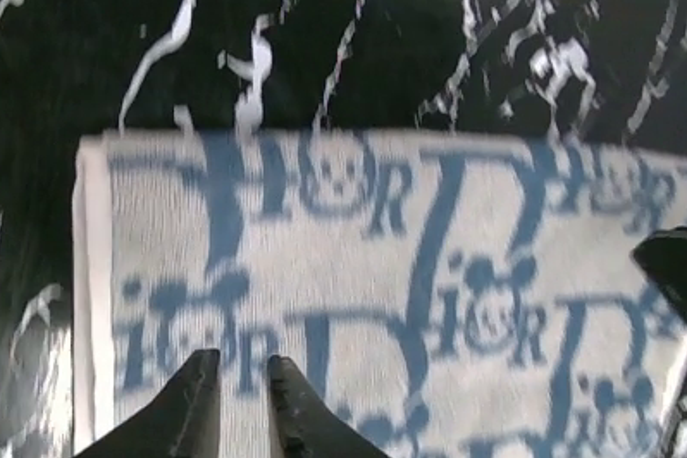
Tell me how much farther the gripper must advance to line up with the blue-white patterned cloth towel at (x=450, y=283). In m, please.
~0.069 m

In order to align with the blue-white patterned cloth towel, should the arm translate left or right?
Right

